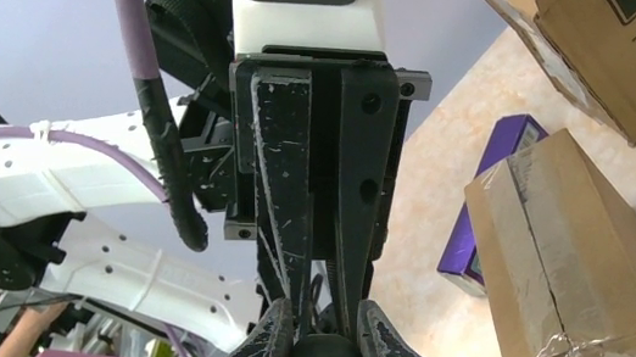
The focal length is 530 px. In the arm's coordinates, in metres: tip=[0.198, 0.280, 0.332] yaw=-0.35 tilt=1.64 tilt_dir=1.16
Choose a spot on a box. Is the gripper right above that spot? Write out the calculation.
Box: pixel (604, 355)
Going straight down, the gripper lands: below the image
Gap right in the image ≈ 0.015 m
Gap up in the image ≈ 0.076 m
Image right, in the arm's axes = (cos(yaw), sin(yaw)) = (cos(-0.35), sin(-0.35)) = (0.939, -0.343)
Image up, in the arm's axes = (-sin(yaw), cos(yaw)) = (0.343, 0.939)
Move = gap right × image right + gap up × image up = 0.015 × (0.939, -0.343) + 0.076 × (0.343, 0.939) = (0.040, 0.066) m
Target = tip + move = (0.198, 0.280) + (0.040, 0.066) = (0.238, 0.346) m
Length of the move = √(0.040² + 0.066²) = 0.077 m
Lined up (within 0.02 m)? 0.077 ≥ 0.02, so no
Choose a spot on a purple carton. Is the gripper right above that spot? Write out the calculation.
Purple carton: pixel (518, 130)
Going straight down, the gripper lands: below the image
Gap right in the image ≈ 0.010 m
Gap up in the image ≈ 0.367 m
Image right, in the arm's axes = (cos(yaw), sin(yaw)) = (cos(-0.35), sin(-0.35)) = (0.939, -0.343)
Image up, in the arm's axes = (-sin(yaw), cos(yaw)) = (0.343, 0.939)
Move = gap right × image right + gap up × image up = 0.010 × (0.939, -0.343) + 0.367 × (0.343, 0.939) = (0.135, 0.341) m
Target = tip + move = (0.198, 0.280) + (0.135, 0.341) = (0.333, 0.621) m
Length of the move = √(0.135² + 0.341²) = 0.367 m
Lined up (within 0.02 m)? 0.367 ≥ 0.02, so no
